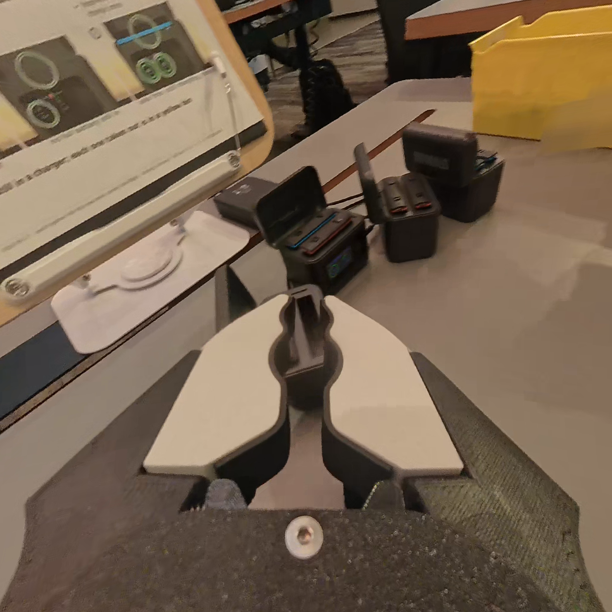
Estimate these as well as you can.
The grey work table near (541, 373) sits 199 millimeters from the camera.
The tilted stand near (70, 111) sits 237 millimeters from the camera.
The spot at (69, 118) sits 237 millimeters from the camera.
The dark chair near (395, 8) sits 1021 millimeters from the camera.
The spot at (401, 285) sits 282 millimeters from the camera.
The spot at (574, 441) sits 169 millimeters from the camera.
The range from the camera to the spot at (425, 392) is 79 millimeters.
